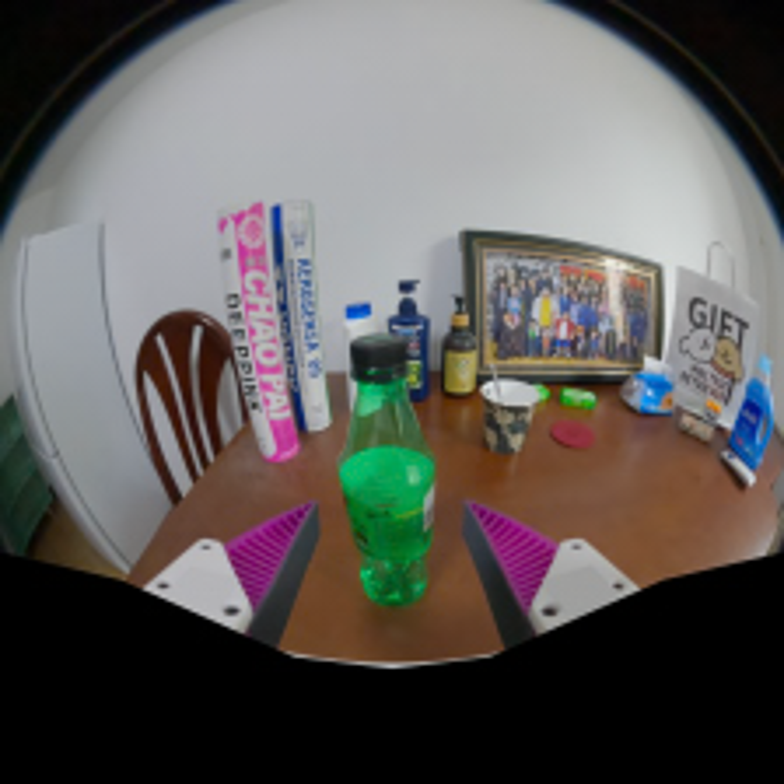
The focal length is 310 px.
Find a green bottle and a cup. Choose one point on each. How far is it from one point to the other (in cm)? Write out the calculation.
Green bottle: pixel (386, 467), depth ≈ 16.8 cm
Cup: pixel (509, 407), depth ≈ 41.0 cm
Gap in the image plane ≈ 16.8 cm
Depth gap = 41.0 - 16.8 = 24.2 cm
Distance = √(gap in the image plane² + depth gap²) = √(16.8² + 24.2²) = 29.5 cm
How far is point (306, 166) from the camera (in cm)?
58.7
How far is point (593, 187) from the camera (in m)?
0.535
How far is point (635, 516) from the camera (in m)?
0.286
